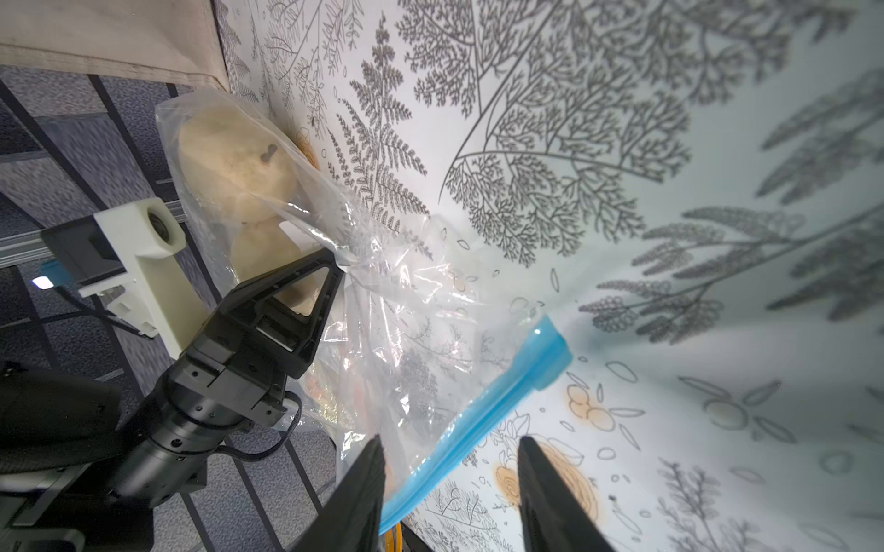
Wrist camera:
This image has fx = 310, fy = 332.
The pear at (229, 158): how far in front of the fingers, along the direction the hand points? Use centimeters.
About 15.1 centimeters
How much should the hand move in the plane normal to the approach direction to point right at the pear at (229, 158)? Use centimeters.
Left: 14.5 centimeters and up: 6.3 centimeters
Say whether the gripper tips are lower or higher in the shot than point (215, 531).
Higher
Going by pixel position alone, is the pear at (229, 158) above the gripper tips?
Yes
